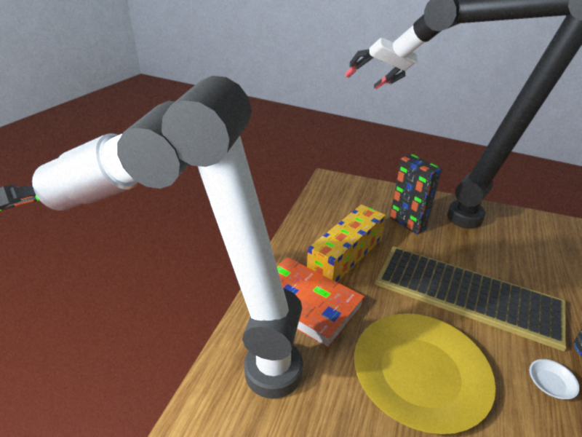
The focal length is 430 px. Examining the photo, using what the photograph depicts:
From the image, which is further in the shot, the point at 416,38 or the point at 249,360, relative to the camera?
the point at 416,38

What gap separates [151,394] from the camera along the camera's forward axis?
1523mm

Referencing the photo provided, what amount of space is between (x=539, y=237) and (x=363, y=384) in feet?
2.125

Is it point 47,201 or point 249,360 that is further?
point 249,360

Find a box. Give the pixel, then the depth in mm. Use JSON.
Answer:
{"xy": [346, 243], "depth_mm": 898}

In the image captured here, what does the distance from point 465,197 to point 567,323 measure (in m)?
0.348

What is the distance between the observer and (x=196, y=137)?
1.461ft

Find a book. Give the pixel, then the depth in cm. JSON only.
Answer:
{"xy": [319, 301], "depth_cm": 82.8}

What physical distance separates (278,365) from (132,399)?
3.525 ft

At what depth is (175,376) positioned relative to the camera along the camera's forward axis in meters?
1.582

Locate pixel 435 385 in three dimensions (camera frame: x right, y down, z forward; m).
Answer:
(0.241, 0.278, 0.712)

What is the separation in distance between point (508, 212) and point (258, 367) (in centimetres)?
81.4

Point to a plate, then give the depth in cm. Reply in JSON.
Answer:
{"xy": [424, 373], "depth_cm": 72.9}

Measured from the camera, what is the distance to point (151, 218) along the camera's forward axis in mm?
2380

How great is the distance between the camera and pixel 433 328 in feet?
2.615

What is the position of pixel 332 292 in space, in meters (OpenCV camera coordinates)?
(0.083, 0.147, 0.849)

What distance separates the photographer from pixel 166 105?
502 mm

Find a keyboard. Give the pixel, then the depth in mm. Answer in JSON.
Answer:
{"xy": [476, 296], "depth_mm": 860}

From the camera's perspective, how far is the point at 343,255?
34.58 inches

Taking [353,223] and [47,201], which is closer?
[47,201]

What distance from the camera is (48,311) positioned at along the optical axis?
182.2 centimetres
